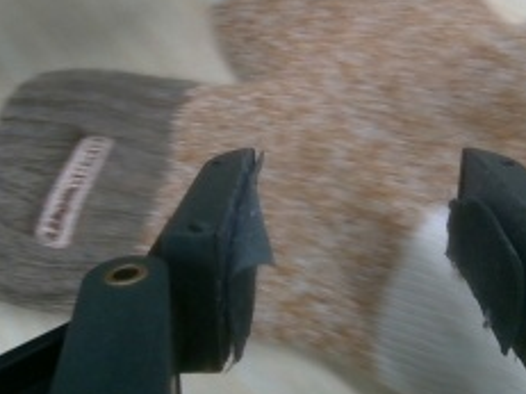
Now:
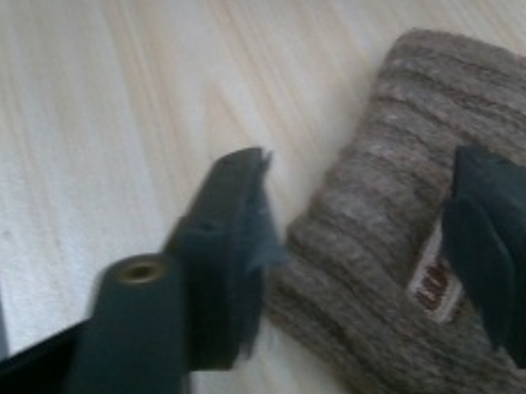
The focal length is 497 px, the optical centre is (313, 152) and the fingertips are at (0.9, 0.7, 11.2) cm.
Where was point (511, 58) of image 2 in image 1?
[100, 73]
